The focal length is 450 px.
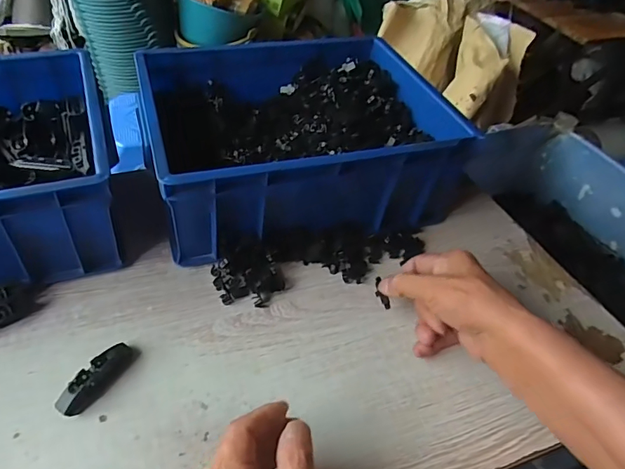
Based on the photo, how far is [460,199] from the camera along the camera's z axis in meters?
0.58

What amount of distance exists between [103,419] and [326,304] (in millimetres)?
232

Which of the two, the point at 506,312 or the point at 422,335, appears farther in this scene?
the point at 422,335

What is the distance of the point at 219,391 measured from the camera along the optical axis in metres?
0.39

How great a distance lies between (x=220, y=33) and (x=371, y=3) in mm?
1251

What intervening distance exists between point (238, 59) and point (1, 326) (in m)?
0.42

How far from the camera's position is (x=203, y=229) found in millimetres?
452

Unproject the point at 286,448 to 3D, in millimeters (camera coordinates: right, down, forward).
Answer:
(-18, 141, 297)

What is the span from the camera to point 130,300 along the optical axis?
438 mm

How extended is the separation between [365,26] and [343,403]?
2.28 m

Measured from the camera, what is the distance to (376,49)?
2.087 feet

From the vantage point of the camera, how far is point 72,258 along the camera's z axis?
422mm

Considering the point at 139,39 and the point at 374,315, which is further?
the point at 139,39

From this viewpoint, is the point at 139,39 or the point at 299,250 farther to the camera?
the point at 139,39

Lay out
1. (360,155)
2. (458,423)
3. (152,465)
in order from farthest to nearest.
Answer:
(360,155) → (458,423) → (152,465)

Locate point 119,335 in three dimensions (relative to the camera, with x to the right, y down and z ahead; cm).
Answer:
(-18.3, 9.5, 41.1)

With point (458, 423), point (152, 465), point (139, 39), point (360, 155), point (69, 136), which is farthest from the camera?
point (139, 39)

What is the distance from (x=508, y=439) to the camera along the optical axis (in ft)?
1.30

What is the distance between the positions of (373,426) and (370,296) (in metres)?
0.14

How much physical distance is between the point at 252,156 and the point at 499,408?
0.35 m

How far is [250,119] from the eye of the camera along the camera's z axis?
584 millimetres

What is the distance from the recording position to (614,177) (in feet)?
2.69

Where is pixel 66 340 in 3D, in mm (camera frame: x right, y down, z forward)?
(-229, 98, 399)
